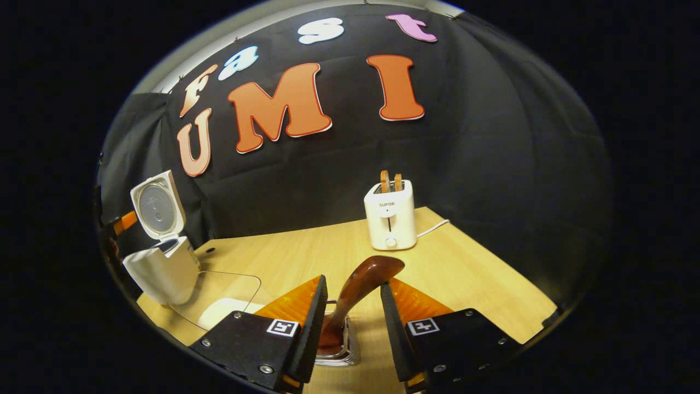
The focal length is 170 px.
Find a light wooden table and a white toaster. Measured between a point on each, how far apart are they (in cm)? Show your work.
Light wooden table: at (306, 251), depth ≈ 50.4 cm
White toaster: at (391, 216), depth ≈ 39.3 cm
Difference across the image ≈ 26.8 cm
Depth difference = 50.4 - 39.3 = 11.1 cm
Total distance = sqrt(difference across the image^2 + depth difference^2) = sqrt(26.8^2 + 11.1^2) = 29.0 cm
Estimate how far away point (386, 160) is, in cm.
55.4
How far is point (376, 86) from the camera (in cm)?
44.6
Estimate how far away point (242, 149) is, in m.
0.518
